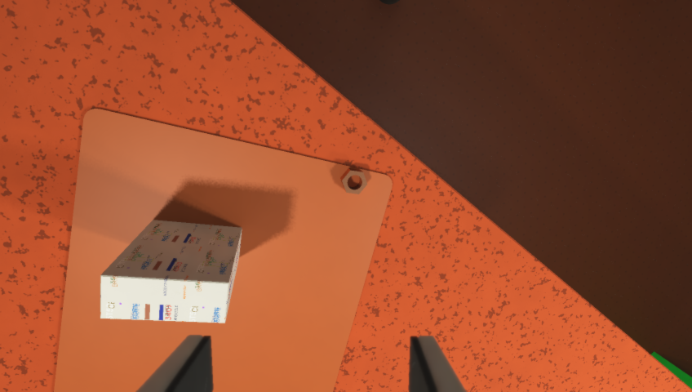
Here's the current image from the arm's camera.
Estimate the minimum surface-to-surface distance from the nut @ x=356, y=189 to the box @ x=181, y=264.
12 centimetres.
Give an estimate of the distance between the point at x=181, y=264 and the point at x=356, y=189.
20 centimetres.
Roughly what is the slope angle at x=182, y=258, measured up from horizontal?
90 degrees.
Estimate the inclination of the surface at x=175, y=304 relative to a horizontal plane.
0 degrees.
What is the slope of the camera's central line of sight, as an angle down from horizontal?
72 degrees.
